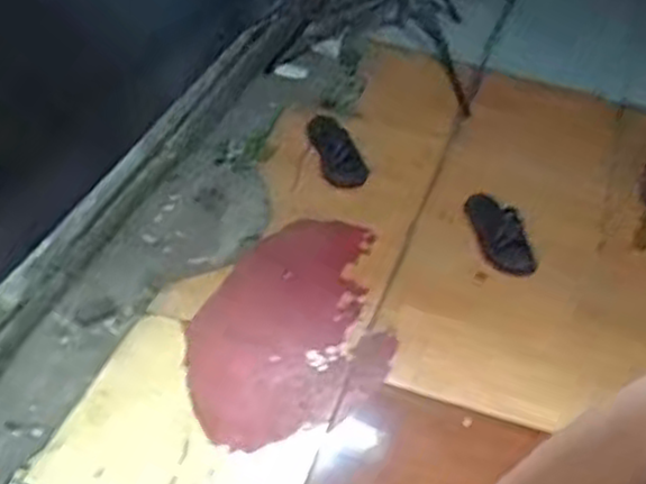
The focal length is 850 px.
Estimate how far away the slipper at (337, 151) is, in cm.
191.1
